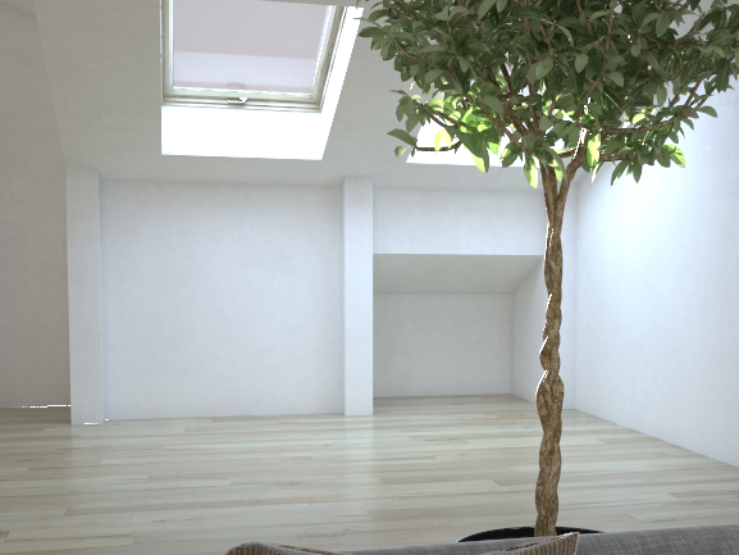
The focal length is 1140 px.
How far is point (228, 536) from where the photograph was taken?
4742mm

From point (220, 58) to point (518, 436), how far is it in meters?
3.05

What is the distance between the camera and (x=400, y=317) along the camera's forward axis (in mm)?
9358

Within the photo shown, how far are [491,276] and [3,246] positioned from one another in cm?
366

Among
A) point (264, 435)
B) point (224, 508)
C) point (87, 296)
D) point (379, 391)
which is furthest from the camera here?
point (379, 391)

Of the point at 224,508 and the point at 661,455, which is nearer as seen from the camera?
the point at 224,508

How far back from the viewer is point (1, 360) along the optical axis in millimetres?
8847

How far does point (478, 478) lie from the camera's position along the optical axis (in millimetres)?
5876

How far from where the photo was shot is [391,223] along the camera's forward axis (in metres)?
8.47

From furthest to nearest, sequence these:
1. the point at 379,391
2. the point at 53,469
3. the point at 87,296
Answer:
the point at 379,391
the point at 87,296
the point at 53,469

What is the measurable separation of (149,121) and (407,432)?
2546 millimetres

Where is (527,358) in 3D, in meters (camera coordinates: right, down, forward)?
(1.27, 0.65, 9.10)

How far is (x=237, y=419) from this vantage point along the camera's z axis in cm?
811

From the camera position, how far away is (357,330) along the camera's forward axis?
8.27m

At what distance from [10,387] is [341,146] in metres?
3.19

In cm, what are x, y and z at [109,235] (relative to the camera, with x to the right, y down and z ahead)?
(-176, -28, 813)

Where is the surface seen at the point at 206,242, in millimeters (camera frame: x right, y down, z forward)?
(-1129, -236, 8248)

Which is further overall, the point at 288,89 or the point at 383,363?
the point at 383,363

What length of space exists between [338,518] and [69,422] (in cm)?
357

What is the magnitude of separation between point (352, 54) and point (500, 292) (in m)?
3.30

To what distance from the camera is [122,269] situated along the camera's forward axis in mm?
8155

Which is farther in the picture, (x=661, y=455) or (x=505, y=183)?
(x=505, y=183)

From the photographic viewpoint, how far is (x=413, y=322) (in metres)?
9.38
